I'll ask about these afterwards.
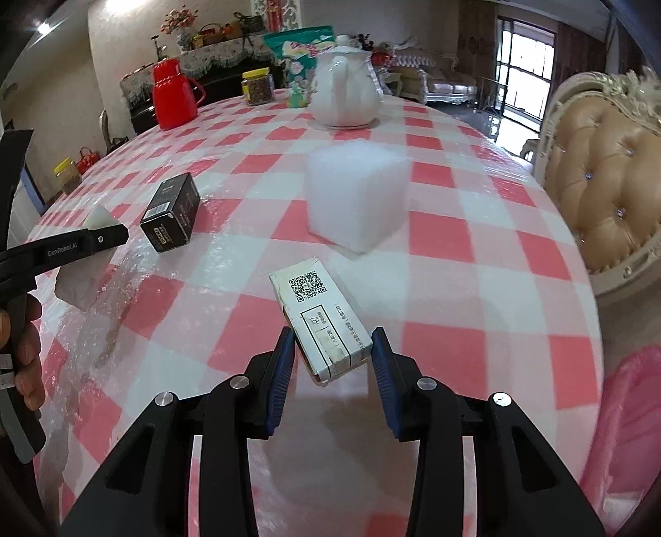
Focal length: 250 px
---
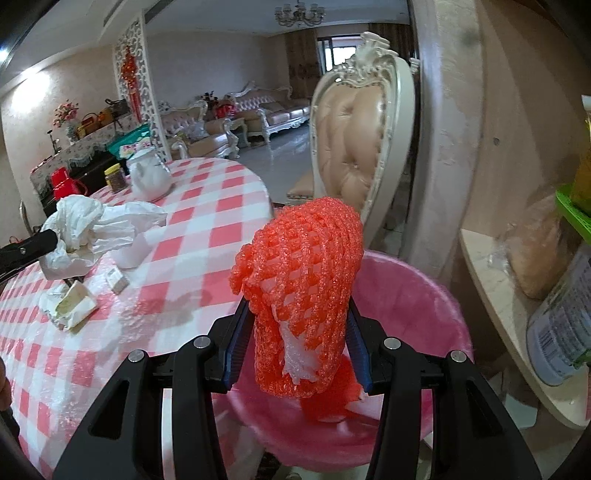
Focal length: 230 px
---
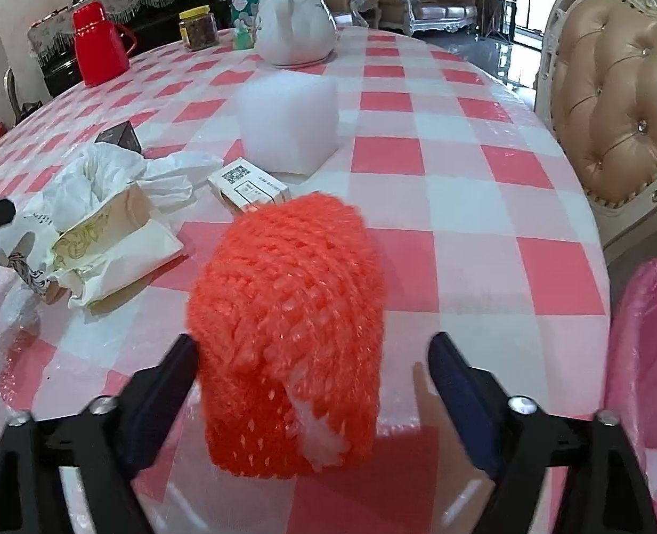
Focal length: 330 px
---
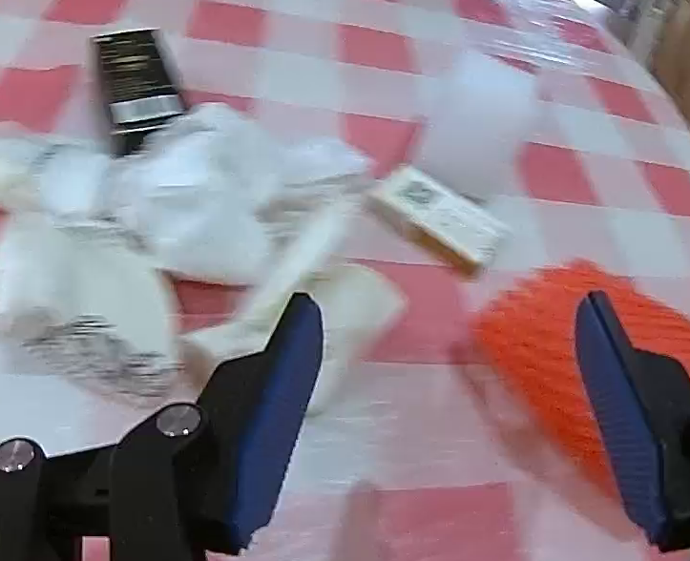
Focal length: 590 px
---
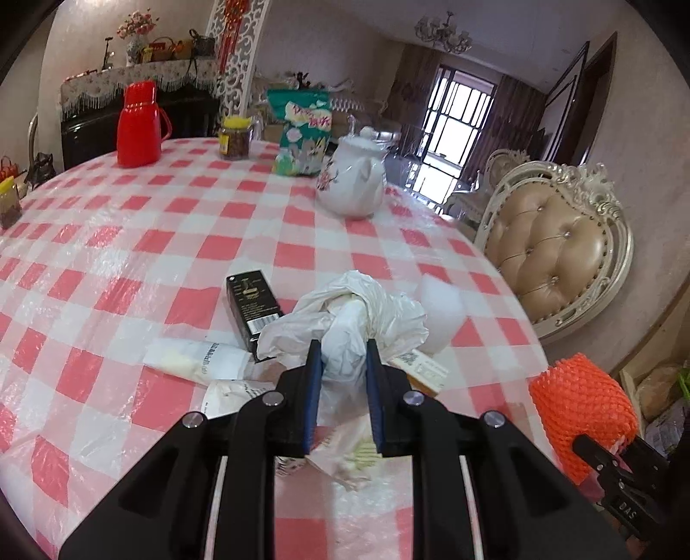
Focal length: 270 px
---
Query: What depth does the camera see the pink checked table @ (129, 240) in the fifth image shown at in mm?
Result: around 305 mm
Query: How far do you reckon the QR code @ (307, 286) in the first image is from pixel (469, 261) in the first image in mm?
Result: around 129 mm
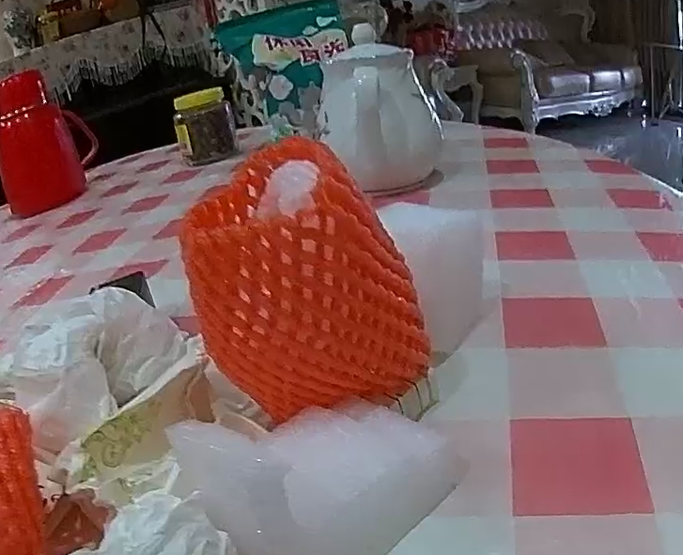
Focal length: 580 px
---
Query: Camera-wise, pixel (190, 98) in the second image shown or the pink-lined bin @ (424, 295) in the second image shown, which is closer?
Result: the pink-lined bin @ (424, 295) in the second image shown
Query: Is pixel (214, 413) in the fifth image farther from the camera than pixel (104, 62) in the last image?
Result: no
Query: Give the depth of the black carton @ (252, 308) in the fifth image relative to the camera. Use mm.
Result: around 231 mm
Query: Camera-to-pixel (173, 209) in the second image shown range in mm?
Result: around 476 mm
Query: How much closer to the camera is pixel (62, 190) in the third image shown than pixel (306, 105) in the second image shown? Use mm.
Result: 4392 mm
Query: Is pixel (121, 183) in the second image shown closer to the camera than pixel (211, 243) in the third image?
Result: no
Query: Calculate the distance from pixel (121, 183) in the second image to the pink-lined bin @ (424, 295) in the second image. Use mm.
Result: around 1042 mm
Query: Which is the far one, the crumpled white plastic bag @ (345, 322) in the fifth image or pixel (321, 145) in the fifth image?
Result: pixel (321, 145) in the fifth image
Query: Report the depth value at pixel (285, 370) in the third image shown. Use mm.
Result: around 92 mm
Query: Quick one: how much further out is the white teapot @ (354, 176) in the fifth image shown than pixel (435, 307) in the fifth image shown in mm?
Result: around 171 mm
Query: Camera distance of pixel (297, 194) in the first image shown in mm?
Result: around 250 mm
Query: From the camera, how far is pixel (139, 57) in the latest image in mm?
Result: around 2610 mm
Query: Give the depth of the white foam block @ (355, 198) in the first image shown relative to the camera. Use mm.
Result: around 147 mm
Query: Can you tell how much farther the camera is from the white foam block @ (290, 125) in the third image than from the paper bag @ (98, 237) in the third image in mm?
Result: around 37 mm
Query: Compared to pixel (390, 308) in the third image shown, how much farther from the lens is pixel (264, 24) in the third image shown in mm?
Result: around 202 mm
